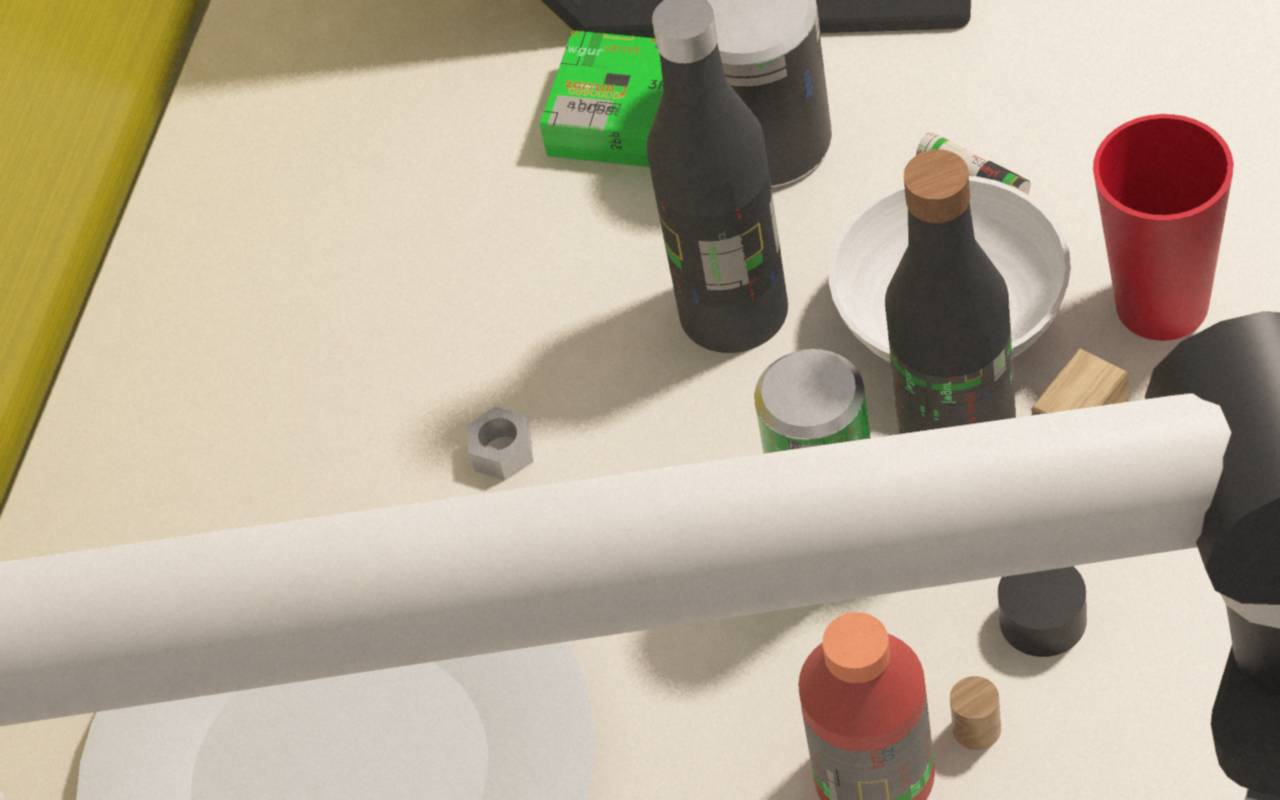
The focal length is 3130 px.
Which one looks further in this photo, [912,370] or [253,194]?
[253,194]

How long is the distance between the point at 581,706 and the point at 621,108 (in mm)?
381

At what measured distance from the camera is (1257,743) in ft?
3.991

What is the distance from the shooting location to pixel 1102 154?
5.205ft

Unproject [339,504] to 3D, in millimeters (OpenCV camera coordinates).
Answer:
(-159, 55, 1657)

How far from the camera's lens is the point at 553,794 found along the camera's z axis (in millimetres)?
1520

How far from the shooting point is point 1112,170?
1604 millimetres

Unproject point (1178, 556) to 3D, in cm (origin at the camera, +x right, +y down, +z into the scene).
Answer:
(27.0, 7.9, 156.9)

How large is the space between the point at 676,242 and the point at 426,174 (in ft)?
0.733

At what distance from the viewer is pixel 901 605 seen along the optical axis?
5.163 feet

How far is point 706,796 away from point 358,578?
0.492 m

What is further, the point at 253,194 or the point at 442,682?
the point at 253,194

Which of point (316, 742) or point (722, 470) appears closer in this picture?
point (722, 470)

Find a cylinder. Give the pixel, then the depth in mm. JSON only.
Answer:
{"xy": [975, 712], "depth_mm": 1497}

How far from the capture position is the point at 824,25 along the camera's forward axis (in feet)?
5.919

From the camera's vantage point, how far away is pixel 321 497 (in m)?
1.661

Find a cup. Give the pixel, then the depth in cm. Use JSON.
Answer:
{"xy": [1163, 248], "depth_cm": 157.5}

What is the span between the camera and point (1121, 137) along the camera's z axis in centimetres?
159.5

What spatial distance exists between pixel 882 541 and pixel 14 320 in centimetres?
74.4
